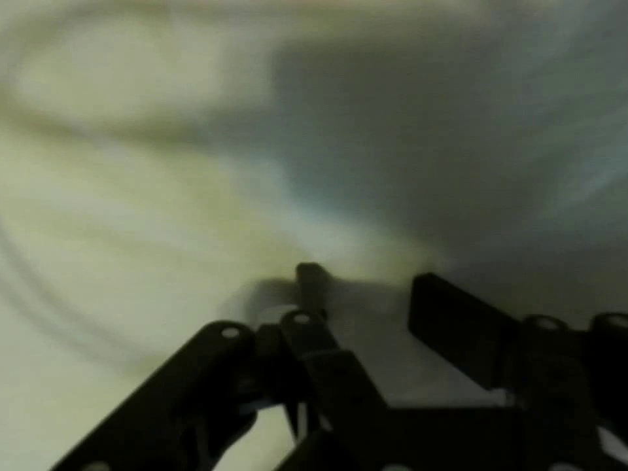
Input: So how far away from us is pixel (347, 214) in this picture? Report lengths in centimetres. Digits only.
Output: 16.2
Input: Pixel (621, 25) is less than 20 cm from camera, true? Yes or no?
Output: Yes
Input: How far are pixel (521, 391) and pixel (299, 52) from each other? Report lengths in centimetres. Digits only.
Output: 11.1
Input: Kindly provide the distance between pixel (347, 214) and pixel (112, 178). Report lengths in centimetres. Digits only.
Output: 8.6
